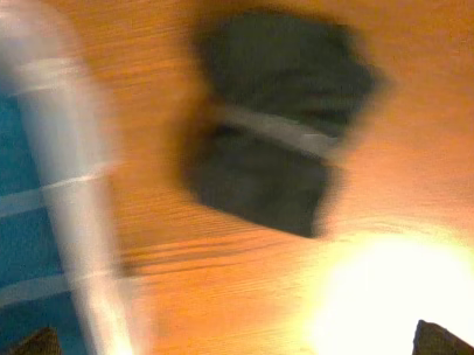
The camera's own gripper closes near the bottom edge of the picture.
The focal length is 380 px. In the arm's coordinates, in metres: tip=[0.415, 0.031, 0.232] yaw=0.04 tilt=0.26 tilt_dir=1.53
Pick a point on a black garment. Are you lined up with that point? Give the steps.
Black garment: at (286, 71)
Where the gripper would land: (217, 205)
Gap right in the picture ≈ 0.049 m
Gap up in the picture ≈ 0.103 m
Picture right, in the arm's axes = (cos(yaw), sin(yaw)) = (cos(0.04), sin(0.04)) = (0.999, 0.040)
Picture up, in the arm's axes = (-sin(yaw), cos(yaw)) = (-0.040, 0.999)
Move = gap right * picture right + gap up * picture up = 0.049 * (0.999, 0.040) + 0.103 * (-0.040, 0.999) = (0.045, 0.105) m
Goal = tip + move = (0.415, 0.031) + (0.045, 0.105) = (0.460, 0.136) m
Distance to move = sqrt(0.045^2 + 0.105^2) = 0.114 m
Lined up (within 0.02 m)? 0.114 >= 0.02, so no
